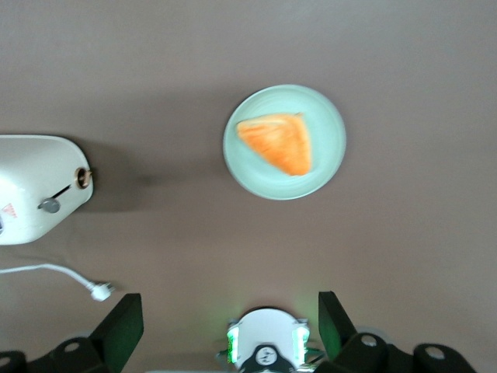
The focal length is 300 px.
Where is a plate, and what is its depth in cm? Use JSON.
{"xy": [256, 175], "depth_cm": 54.0}
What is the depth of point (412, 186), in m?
0.55
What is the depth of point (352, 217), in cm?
58.3
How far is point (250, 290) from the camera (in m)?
0.67
